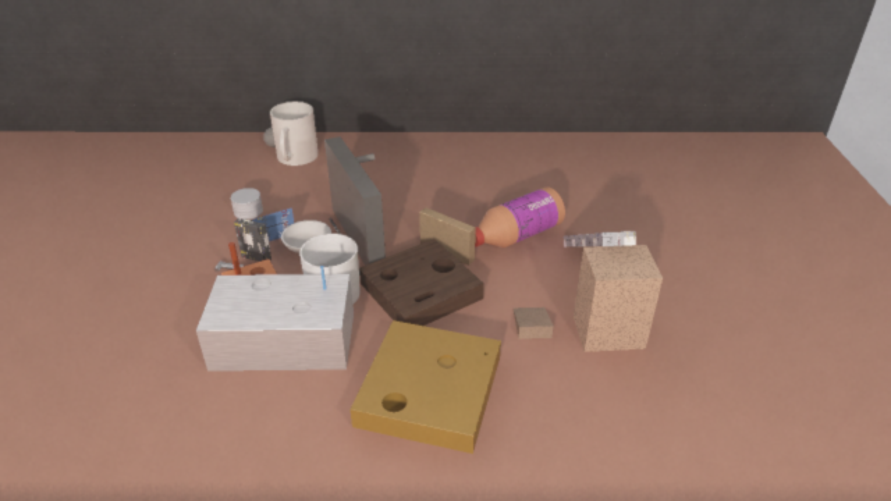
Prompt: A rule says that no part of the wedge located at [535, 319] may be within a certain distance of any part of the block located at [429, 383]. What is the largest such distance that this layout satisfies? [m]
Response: about 0.05 m

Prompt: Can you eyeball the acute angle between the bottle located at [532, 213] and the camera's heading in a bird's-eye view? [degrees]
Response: about 55 degrees

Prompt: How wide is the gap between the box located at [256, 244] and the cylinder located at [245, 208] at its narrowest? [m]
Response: about 0.10 m

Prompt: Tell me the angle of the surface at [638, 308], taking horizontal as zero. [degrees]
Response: about 90 degrees

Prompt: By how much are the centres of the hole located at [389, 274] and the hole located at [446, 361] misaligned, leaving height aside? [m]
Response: about 0.20 m

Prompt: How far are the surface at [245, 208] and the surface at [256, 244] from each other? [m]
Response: about 0.13 m

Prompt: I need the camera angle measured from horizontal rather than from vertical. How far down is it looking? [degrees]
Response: about 37 degrees

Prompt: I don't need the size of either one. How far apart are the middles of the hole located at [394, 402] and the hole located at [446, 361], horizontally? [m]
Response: about 0.09 m

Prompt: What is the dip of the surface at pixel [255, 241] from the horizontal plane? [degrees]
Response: about 90 degrees

